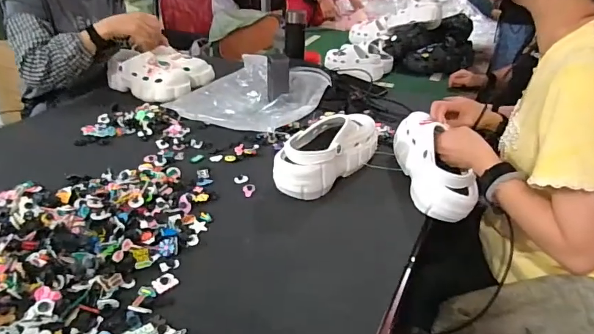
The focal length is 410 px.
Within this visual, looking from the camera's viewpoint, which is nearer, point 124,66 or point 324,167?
point 324,167

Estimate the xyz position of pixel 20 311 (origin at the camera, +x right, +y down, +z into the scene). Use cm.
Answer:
(-33.2, 17.3, 49.7)

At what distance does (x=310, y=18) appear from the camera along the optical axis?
2.52 m

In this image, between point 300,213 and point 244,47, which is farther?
point 244,47

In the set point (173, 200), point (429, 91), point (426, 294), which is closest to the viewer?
point (173, 200)

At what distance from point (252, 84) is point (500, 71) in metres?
1.12

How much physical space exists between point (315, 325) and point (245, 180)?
35.4 cm

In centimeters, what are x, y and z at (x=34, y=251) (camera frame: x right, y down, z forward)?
(-37.3, 11.9, 58.7)

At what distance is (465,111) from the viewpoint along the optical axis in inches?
33.62

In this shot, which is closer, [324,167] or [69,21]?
[324,167]

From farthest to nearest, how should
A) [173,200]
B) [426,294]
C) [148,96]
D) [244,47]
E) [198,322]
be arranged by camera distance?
[244,47] → [148,96] → [426,294] → [173,200] → [198,322]

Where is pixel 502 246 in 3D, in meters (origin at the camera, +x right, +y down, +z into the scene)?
(0.411, 0.160, 0.828)

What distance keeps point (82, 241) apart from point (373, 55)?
4.629 feet

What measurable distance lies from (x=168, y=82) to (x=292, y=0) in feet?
5.08

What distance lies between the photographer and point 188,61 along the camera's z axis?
1246mm

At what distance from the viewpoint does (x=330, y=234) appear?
683 mm

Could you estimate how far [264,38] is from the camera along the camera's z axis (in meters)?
2.40

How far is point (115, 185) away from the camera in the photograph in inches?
28.34

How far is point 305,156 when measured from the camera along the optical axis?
2.410 ft

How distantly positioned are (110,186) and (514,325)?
2.375ft

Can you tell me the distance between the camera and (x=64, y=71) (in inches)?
42.03

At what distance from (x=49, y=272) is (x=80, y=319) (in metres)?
0.09

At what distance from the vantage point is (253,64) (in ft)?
4.12
